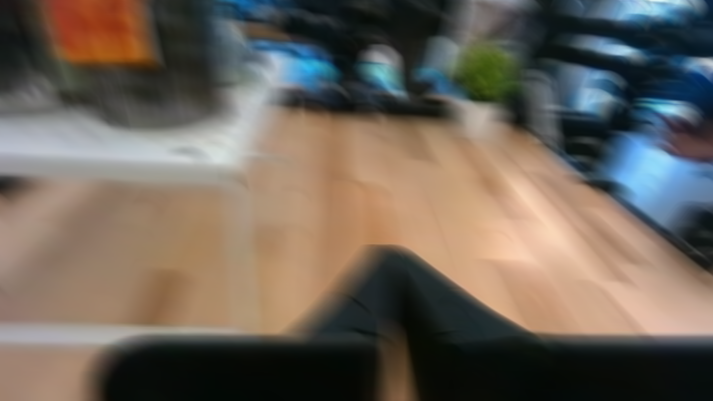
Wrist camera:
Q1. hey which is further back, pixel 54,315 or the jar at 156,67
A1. Pixel 54,315

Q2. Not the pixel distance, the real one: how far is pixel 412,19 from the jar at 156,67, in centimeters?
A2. 43.8 cm

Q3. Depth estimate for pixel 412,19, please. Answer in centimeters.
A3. 53.8 cm

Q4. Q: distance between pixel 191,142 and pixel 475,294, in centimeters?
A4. 27.4 cm

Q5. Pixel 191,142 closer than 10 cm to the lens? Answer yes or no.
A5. No

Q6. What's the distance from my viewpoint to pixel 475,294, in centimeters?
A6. 34.0 cm

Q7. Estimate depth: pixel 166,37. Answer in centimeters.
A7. 19.5 cm

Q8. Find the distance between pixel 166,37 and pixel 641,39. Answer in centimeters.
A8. 96.0 cm

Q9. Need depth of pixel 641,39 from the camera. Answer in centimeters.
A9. 77.5 cm

